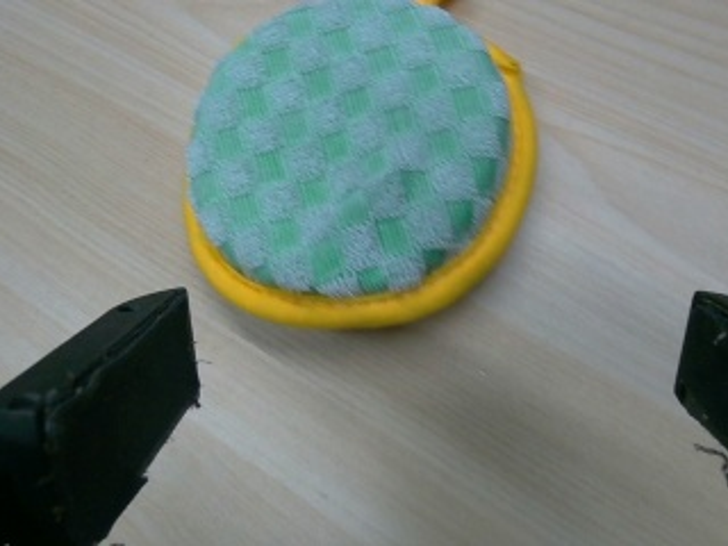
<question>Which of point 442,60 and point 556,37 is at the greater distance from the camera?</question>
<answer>Point 556,37, by depth.</answer>
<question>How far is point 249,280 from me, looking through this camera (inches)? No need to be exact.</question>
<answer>Estimated at 6 in.</answer>
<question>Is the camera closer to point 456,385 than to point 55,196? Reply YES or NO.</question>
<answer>YES</answer>
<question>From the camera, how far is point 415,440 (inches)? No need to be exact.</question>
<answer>The depth is 6 in.</answer>
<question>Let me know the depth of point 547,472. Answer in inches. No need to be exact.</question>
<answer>The camera is 6 in from point 547,472.</answer>
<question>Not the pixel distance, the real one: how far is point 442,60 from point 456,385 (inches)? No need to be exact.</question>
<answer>The distance is about 4 in.</answer>
